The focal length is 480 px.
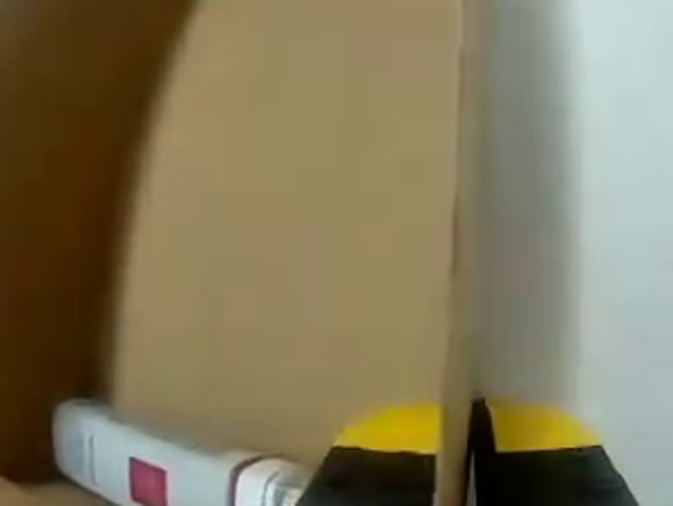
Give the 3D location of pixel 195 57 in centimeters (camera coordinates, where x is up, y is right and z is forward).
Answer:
(8.0, -6.4, 18.5)

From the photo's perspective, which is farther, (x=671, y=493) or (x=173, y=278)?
(x=173, y=278)

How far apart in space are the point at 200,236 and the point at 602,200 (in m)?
0.134

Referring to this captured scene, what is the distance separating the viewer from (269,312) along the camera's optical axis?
0.495ft

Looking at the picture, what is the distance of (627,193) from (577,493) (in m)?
0.091

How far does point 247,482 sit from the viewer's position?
0.116 metres

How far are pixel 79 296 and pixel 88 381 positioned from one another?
1.32 inches

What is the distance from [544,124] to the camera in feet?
0.432

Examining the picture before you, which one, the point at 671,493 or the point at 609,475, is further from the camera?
the point at 671,493

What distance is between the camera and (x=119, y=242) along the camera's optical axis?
17.8 cm

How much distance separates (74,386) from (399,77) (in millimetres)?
171

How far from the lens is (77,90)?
0.520 ft

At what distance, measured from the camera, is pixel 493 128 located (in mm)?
138

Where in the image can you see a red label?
[148, 482]

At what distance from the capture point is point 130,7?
0.172m

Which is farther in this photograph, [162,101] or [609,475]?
[162,101]

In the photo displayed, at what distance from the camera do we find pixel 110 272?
0.581ft

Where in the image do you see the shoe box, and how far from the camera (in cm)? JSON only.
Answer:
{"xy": [276, 166], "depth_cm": 16.0}

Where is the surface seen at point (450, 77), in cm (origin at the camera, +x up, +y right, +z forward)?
(5.8, 3.6, 14.5)
